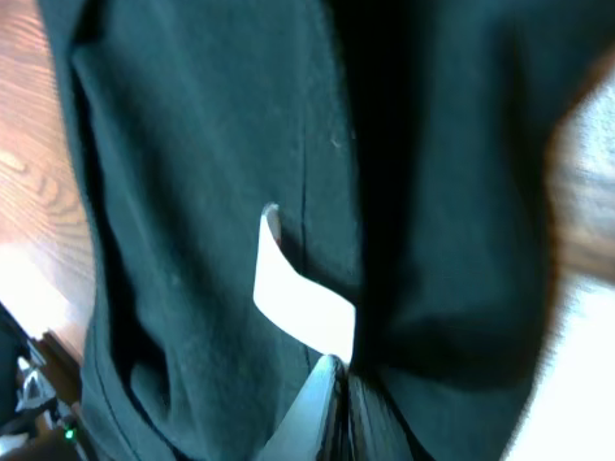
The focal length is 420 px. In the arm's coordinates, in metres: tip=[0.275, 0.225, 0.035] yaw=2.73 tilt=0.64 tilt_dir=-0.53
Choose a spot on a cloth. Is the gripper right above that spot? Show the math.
Cloth: pixel (180, 149)
Going straight down, the gripper lands at: (427, 302)
Offset right in the picture: about -0.116 m
Offset up in the picture: about 0.033 m
Picture right, in the arm's axes = (cos(yaw), sin(yaw)) = (cos(2.73), sin(2.73)) = (-0.916, 0.400)
Picture up, in the arm's axes = (-sin(yaw), cos(yaw)) = (-0.400, -0.916)
Move = offset right * picture right + offset up * picture up = -0.116 * (-0.916, 0.400) + 0.033 * (-0.400, -0.916) = (0.093, -0.077) m
Goal = tip + move = (0.275, 0.225) + (0.093, -0.077) = (0.368, 0.148) m
Length of the move = sqrt(0.093^2 + (-0.077)^2) = 0.121 m
Lined up (within 0.02 m)? 0.121 >= 0.02, so no
